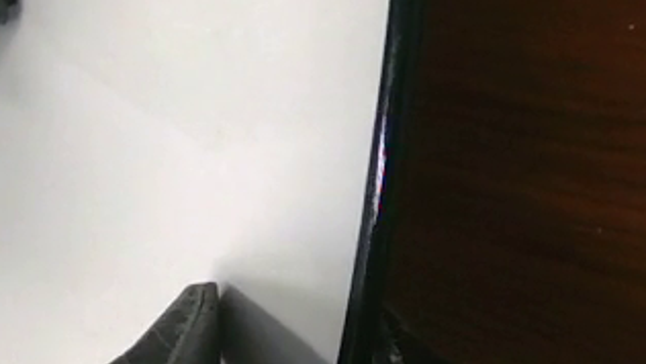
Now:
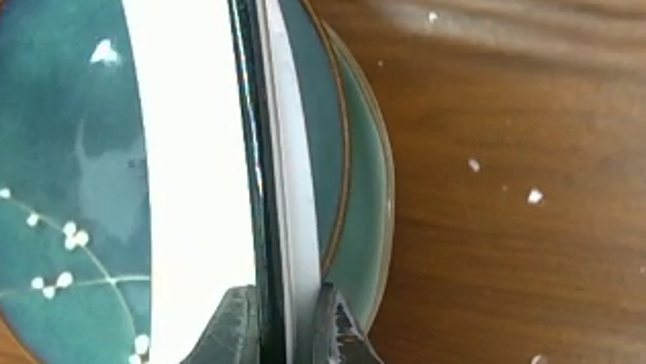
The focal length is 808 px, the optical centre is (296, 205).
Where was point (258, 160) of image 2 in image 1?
moved
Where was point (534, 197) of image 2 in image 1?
out of view
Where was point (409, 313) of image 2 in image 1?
[462, 256]
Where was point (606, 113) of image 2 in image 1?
out of view
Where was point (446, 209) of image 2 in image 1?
[521, 72]
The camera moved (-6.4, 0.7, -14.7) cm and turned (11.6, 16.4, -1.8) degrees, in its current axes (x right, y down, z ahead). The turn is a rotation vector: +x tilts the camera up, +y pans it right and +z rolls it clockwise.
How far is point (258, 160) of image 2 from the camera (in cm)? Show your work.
Same point in image 1: it moved, so can't triangulate
Depth ~ 12.1 cm
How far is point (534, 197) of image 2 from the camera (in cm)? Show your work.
Same point in image 1: out of view, so can't triangulate
Depth ~ 31.4 cm
